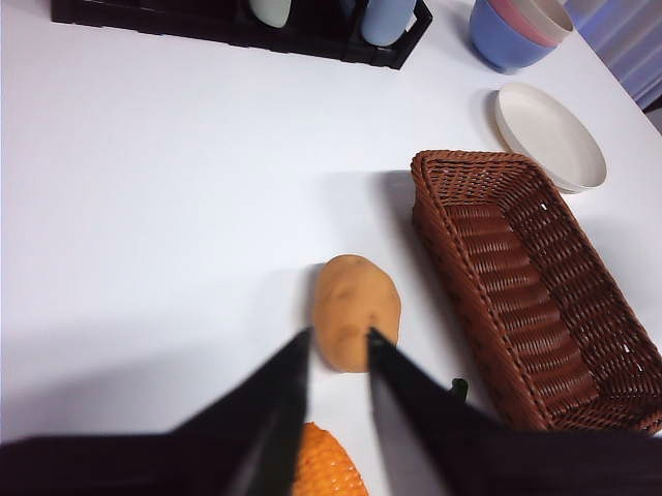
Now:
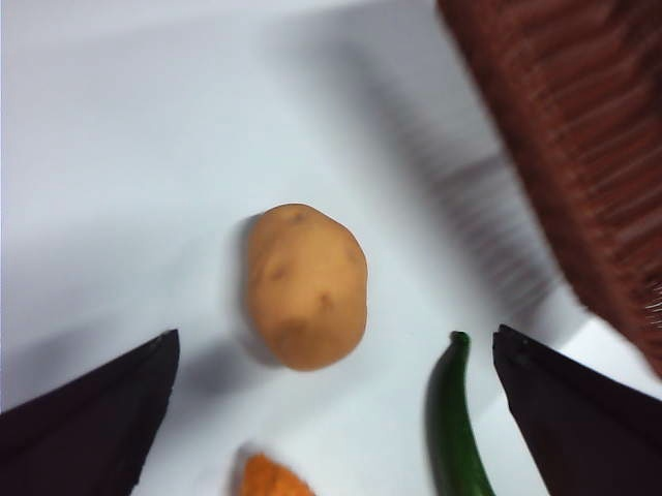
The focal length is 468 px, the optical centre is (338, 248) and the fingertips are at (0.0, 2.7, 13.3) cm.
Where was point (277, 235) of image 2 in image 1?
[344, 270]
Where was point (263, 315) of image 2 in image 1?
[329, 322]
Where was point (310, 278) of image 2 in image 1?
[365, 301]
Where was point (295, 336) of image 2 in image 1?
[350, 340]
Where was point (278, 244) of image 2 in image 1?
[345, 275]
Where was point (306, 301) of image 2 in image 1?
[361, 316]
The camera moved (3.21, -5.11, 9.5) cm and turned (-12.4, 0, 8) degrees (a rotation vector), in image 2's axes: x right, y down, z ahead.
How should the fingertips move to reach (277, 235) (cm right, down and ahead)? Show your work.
Match in image 1: (344, 270)
Lens distortion: small
Without the rotation = (344, 270) rotated by (12.4, 0, -8) degrees = (340, 167)
Parallax in y = 167 - 235 = -68 px
Pixels from centre = 167 - 248 = -81 px
Depth = (focal length * move down - pixels from centre * move ahead) / parallax = (468 * (-5.11) - (-81) * 9.5) / (-68) = (-2391.48 - (-769.5)) / (-68) = -1621.98 / (-68) = 23.9 cm
Right of the camera = (x - centre x) * depth / focal length = (277 - 338) * 23.9 / 468 = -3.1 cm
Down from the camera = (y - centre y) * depth / focal length = (235 - 248) * 23.9 / 468 = -0.7 cm
Offset = (right, down, depth) - fingertips = (-3.1, -0.7, 23.9) - (0.0, 2.7, 13.3) = (-3.1, -3.4, 10.6) cm
Would closing now pinch that exact spot? no
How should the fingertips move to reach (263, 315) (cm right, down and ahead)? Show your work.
Match in image 1: (329, 322)
Lens distortion: small
Without the rotation = (329, 322) rotated by (12.4, 0, -8) degrees = (332, 221)
Parallax in y = 221 - 315 = -94 px
Pixels from centre = 221 - 248 = -27 px
Depth = (focal length * move down - pixels from centre * move ahead) / parallax = (468 * (-5.11) - (-27) * 9.5) / (-94) = (-2391.48 - (-256.5)) / (-94) = -2134.98 / (-94) = 22.7 cm
Right of the camera = (x - centre x) * depth / focal length = (263 - 338) * 22.7 / 468 = -3.6 cm
Down from the camera = (y - centre y) * depth / focal length = (315 - 248) * 22.7 / 468 = 3.2 cm
Offset = (right, down, depth) - fingertips = (-3.6, 3.2, 22.7) - (0.0, 2.7, 13.3) = (-3.6, 0.5, 9.4) cm
Would closing now pinch that exact spot? no
